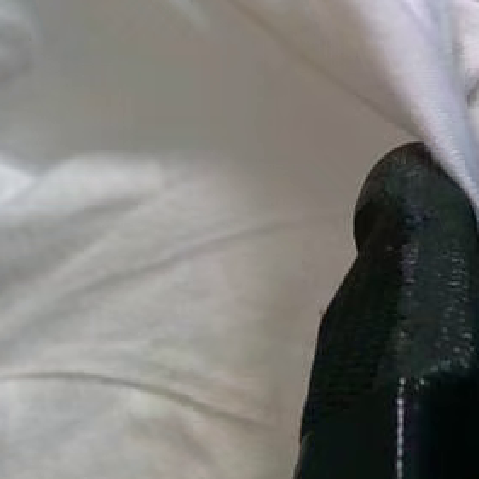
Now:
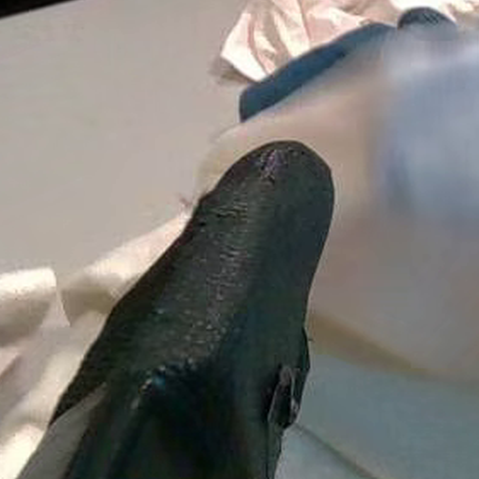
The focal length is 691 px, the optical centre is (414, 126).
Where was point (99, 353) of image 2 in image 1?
on the gripper
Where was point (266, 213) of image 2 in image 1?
on the gripper
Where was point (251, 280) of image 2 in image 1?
on the gripper
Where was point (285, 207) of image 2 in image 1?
on the gripper
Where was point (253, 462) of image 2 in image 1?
on the gripper
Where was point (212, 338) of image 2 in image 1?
on the gripper
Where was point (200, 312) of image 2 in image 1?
on the gripper
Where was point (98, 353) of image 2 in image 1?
on the gripper
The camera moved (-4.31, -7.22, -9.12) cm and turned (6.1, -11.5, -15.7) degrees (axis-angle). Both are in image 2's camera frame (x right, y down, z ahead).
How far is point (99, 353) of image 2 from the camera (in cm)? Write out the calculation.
In image 1: it moves with the camera, so can't triangulate
Depth ≈ 6.1 cm
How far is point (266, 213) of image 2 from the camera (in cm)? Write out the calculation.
In image 1: it moves with the camera, so can't triangulate
Depth ≈ 7.7 cm
